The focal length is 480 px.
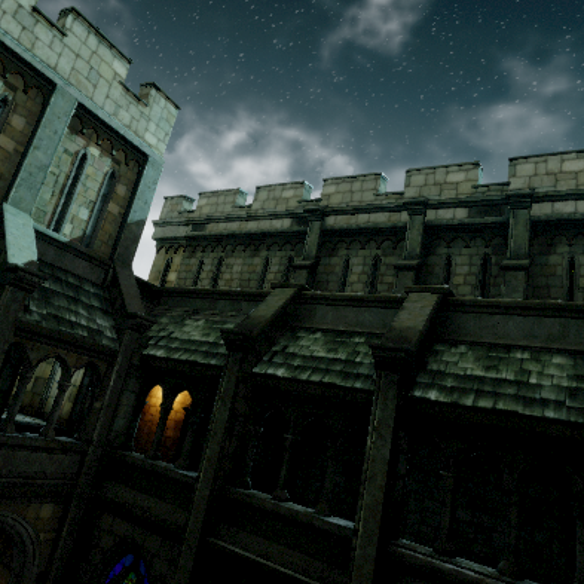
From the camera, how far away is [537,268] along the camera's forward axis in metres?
12.7

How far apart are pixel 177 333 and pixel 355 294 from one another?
4.88m

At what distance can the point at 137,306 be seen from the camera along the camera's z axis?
41.0 ft

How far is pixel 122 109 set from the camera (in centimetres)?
1317

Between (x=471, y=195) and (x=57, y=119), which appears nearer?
(x=57, y=119)

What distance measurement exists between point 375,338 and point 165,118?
9.55 m

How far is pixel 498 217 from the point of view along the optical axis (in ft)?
43.9

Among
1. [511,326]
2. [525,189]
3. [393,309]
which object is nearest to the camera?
[511,326]

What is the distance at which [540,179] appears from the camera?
1319 cm

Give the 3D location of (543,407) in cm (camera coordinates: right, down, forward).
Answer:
(395, 181, 773)

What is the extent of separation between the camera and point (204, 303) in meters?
13.7

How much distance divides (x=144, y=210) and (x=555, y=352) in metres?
11.1

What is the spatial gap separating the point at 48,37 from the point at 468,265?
12.5 metres

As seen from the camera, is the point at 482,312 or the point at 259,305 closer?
the point at 482,312

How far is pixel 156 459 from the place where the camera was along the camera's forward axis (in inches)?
445

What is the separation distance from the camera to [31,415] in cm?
1907

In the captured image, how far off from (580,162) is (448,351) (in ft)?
23.9

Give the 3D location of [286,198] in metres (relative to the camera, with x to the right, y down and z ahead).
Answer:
(-0.25, -3.50, 17.54)

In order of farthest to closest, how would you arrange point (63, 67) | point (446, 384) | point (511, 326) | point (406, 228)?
1. point (406, 228)
2. point (63, 67)
3. point (511, 326)
4. point (446, 384)

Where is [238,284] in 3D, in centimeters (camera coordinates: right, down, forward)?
(-201, -30, 1756)

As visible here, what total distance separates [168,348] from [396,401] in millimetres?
6158

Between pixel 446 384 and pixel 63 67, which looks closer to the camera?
pixel 446 384

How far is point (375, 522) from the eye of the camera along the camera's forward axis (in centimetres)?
792
